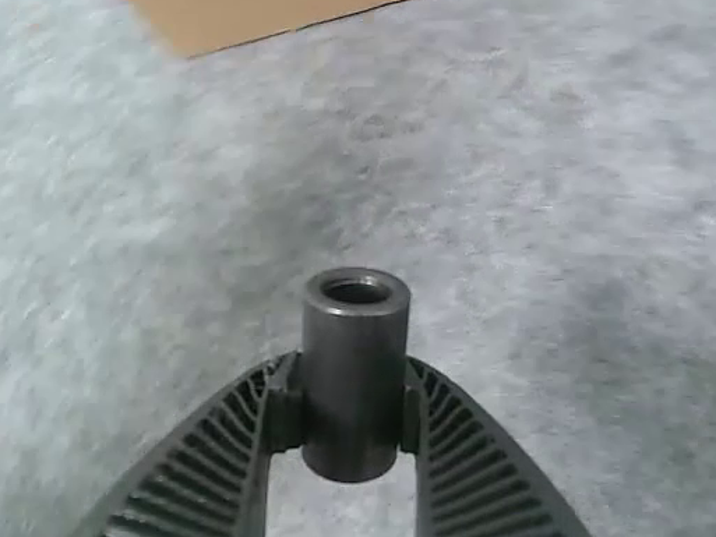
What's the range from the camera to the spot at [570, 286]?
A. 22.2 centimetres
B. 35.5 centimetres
A
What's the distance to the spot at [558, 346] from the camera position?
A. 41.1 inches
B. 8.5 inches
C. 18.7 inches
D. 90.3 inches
B
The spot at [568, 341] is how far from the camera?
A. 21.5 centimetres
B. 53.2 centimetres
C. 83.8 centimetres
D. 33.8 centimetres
A
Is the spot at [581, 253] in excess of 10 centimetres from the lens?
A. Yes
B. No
A
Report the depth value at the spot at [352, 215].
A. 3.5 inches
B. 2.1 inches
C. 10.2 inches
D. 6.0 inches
C
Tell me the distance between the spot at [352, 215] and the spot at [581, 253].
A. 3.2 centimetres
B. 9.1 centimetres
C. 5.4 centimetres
B
